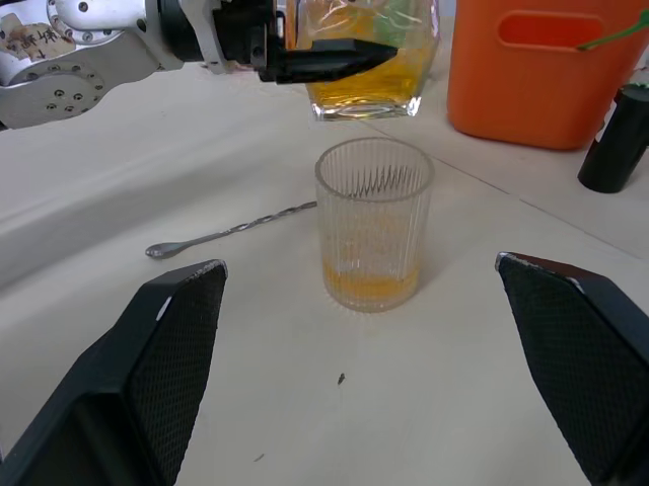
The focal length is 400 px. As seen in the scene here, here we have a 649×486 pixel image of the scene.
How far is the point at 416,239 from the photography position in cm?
23.9

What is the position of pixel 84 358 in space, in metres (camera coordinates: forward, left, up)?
(0.061, 0.037, -0.019)

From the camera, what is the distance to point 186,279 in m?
0.079

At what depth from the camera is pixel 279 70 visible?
10.47 inches

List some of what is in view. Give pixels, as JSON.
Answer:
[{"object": "square bottle", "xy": [370, 93]}]

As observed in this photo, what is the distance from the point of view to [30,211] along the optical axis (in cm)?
36.1

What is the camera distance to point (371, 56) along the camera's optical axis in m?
0.265

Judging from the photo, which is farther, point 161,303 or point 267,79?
point 267,79

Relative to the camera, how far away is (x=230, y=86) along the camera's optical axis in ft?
1.777

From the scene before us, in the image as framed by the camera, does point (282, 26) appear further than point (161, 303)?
Yes

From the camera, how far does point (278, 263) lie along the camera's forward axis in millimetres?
305

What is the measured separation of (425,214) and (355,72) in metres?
0.116

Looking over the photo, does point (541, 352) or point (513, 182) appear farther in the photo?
point (513, 182)

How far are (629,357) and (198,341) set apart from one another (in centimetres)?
7.6

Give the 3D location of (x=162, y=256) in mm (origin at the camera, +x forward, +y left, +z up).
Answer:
(314, 129, -15)

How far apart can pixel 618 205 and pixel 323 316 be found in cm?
27.4

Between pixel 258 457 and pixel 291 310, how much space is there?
3.75 inches

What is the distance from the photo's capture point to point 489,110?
39.5 cm
